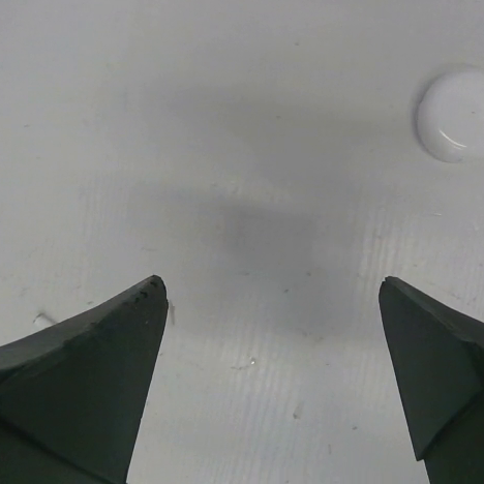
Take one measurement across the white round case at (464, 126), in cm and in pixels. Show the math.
Physical span ≈ 4.7 cm
Endpoints: (458, 71), (469, 160)
Span in pixels = √((469 − 458)² + (160 − 71)²) = 90 px
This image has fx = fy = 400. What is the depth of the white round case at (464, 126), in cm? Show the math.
Distance from the camera = focal length × physical span ÷ span in pixels = 400 × 4.7 ÷ 90 = 20.9 cm
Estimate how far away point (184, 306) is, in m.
0.243
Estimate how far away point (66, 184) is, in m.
0.241
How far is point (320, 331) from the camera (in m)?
0.240
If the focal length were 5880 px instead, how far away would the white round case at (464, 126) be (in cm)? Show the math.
Distance from the camera = focal length × physical span ÷ span in pixels = 5880 × 4.7 ÷ 90 = 307.1 cm
